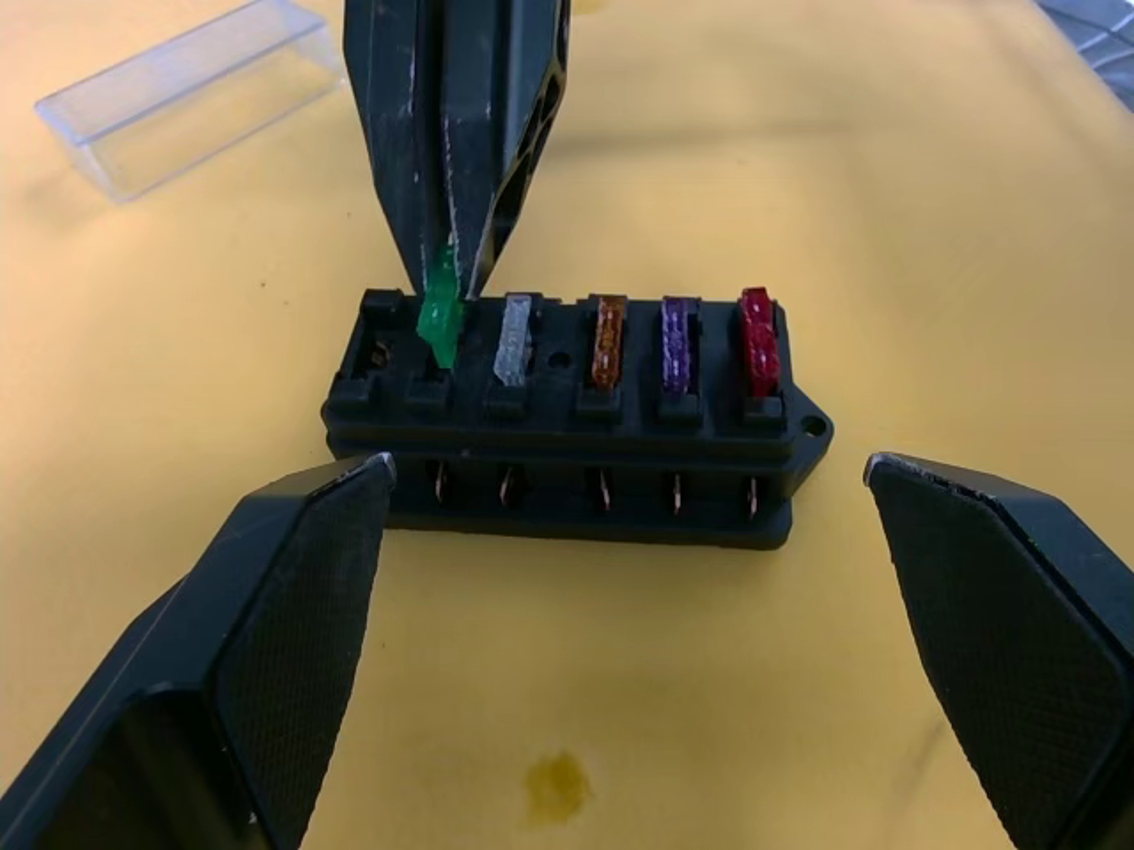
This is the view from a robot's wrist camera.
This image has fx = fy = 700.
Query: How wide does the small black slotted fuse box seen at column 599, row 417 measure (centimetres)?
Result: Around 4.8 cm across.
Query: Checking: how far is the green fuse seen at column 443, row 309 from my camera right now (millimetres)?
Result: I'd estimate 122 mm.
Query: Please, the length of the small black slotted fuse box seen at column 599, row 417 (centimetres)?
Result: I make the small black slotted fuse box seen at column 599, row 417 about 10.3 cm.
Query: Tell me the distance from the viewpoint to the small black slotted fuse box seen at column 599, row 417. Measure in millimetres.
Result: Depth: 128 mm.
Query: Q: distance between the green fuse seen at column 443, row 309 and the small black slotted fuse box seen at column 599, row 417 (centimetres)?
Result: 3.4 cm or so.
